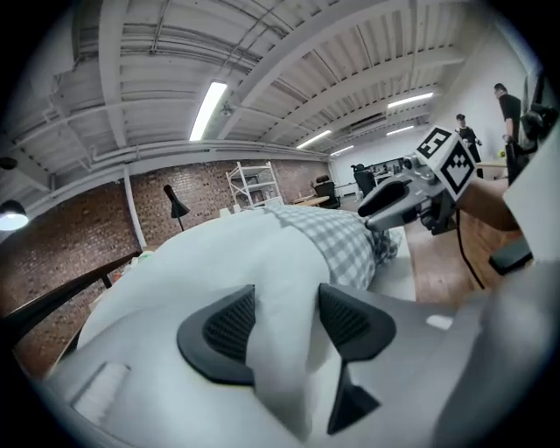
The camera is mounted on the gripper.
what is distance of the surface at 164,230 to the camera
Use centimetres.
199.5
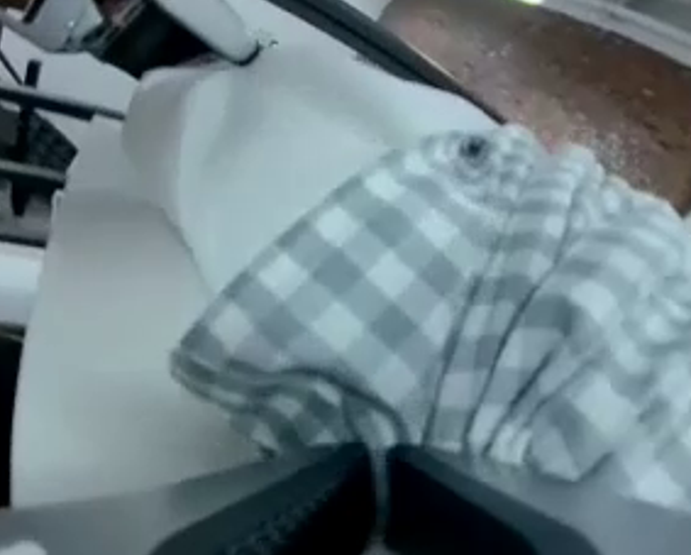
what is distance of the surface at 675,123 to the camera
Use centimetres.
205.4
